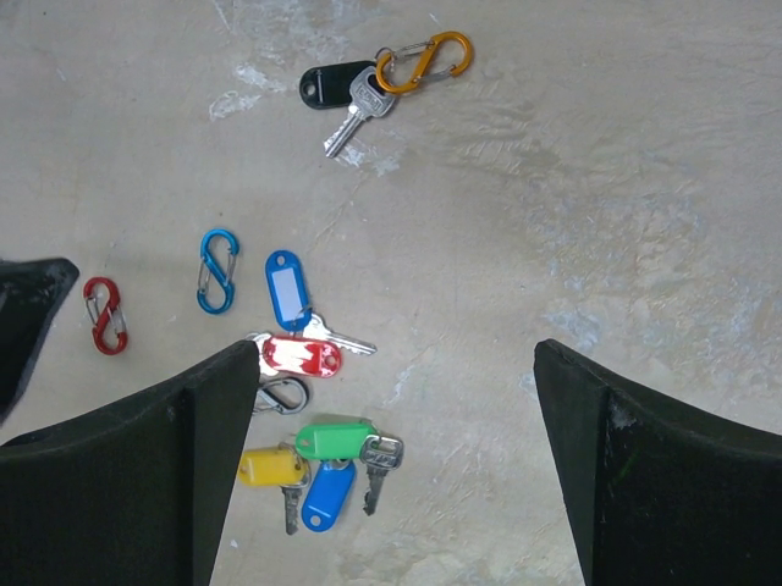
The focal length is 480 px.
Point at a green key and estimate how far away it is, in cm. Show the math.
Pixel: (321, 440)
Opposite edges: (296, 443), (364, 440)
Size in pixels = sqrt((364 - 296)^2 + (443 - 440)^2) = 68 px
Physical size: about 4.1 cm
Distance from the camera = focal length * physical size / size in pixels = 480 * 4.1 / 68 = 28.9 cm
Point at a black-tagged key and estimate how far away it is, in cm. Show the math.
Pixel: (324, 86)
Opposite edges: (335, 65), (340, 106)
Size in pixels = sqrt((340 - 335)^2 + (106 - 65)^2) = 41 px
Physical size: about 2.2 cm
Distance from the camera = focal length * physical size / size in pixels = 480 * 2.2 / 41 = 25.8 cm
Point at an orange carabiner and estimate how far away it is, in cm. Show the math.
Pixel: (386, 57)
Opposite edges: (377, 75), (471, 50)
Size in pixels = sqrt((471 - 377)^2 + (75 - 50)^2) = 97 px
Physical size: about 5.1 cm
Distance from the camera = focal length * physical size / size in pixels = 480 * 5.1 / 97 = 25.2 cm
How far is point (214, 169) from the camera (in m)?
0.286
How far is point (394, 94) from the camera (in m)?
0.258
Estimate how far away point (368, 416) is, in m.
0.285
